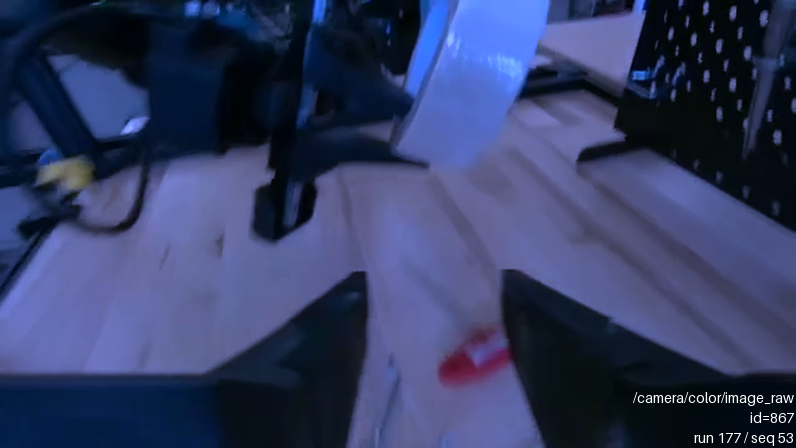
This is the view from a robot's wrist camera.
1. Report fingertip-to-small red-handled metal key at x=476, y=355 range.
Around 17.0 cm
